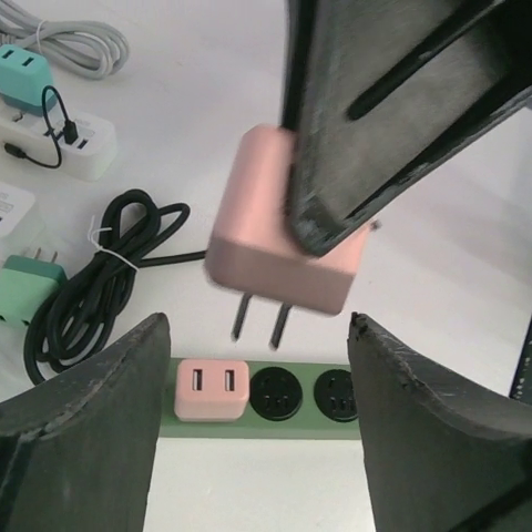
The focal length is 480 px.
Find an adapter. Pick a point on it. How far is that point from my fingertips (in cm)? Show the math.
Where the fingertips would meet: pixel (259, 324), depth ≈ 14.9 cm
Adapter: pixel (259, 265), depth ≈ 13.0 cm
Forward = object depth - fingertip depth = 13.0 - 14.9 = -1.9 cm
Right of the fingertips ≈ 0.0 cm
Down from the fingertips ≈ -1.8 cm
Total distance = sqrt(forward^2 + right^2 + down^2) = sqrt((-1.9)^2 + 0.0^2 + (-1.8)^2) = 2.6 cm
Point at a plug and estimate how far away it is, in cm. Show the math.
Location: (211, 396)
Edge pixels: (175, 390), (248, 390)
Span in the image = 248 - 175 = 73 px
Physical span ≈ 4.0 cm
Depth = focal length * physical span / span in the image = 480 * 4.0 / 73 = 26.3 cm
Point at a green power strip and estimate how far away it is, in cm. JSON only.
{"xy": [308, 426], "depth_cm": 31.0}
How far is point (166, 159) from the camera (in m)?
0.453
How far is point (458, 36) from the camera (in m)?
0.118
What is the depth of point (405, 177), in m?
0.127
